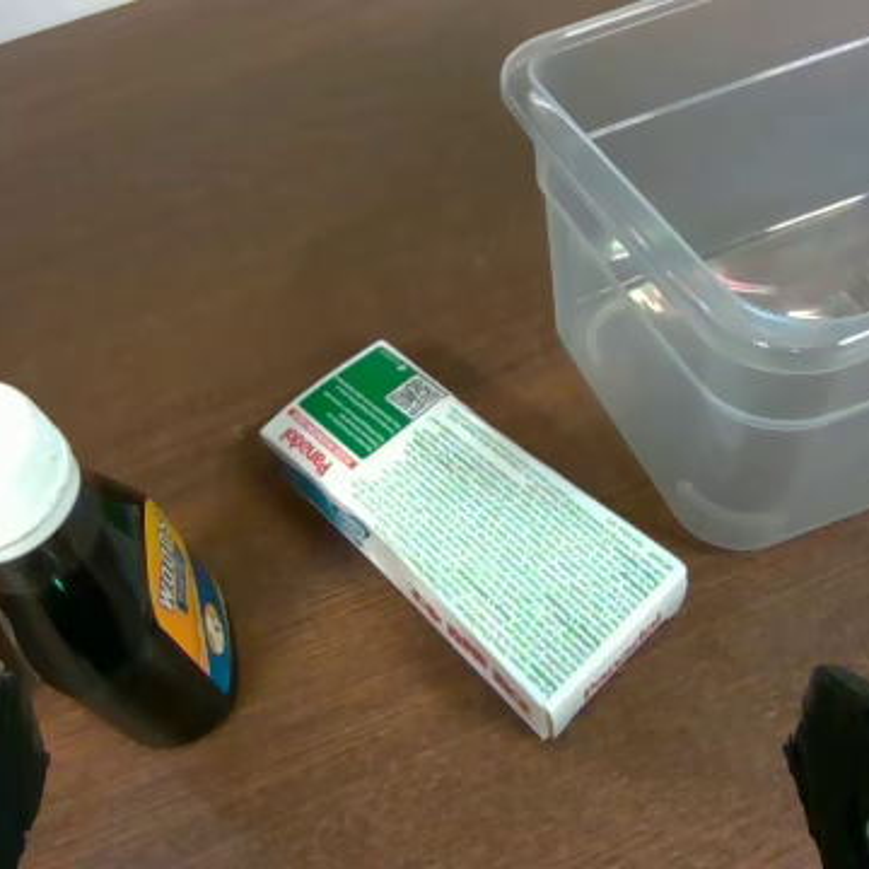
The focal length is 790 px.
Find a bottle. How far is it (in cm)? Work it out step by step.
Pixel: (109, 602)
Endpoints: (4, 620), (143, 496)
Size in pixels = √((143 - 4)² + (620 - 496)²) = 186 px
Physical size ≈ 4.0 cm
Depth = focal length × physical size / size in pixels = 790 × 4.0 / 186 = 17.0 cm
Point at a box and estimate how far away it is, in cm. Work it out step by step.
Pixel: (537, 580)
Endpoints: (401, 590), (533, 458)
Size in pixels = √((533 - 401)² + (590 - 458)²) = 187 px
Physical size ≈ 5.1 cm
Depth = focal length × physical size / size in pixels = 790 × 5.1 / 187 = 21.5 cm
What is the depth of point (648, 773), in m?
0.192
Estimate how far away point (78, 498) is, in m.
0.150
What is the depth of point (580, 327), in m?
0.258
